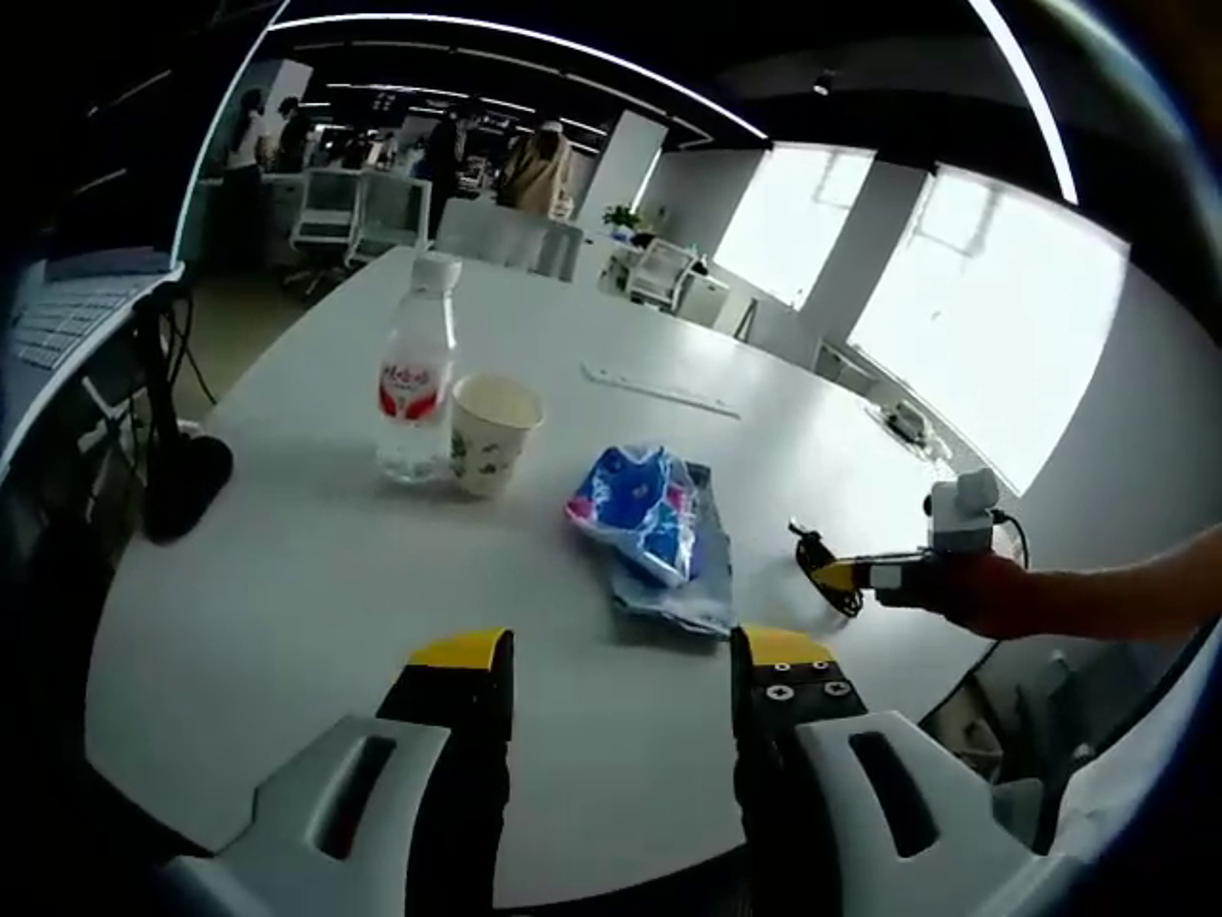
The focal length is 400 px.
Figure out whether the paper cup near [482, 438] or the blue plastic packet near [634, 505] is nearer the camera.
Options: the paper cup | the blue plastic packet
the paper cup
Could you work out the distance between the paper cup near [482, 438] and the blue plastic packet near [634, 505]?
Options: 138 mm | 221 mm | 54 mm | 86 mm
138 mm
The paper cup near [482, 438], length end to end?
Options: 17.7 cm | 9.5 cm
9.5 cm
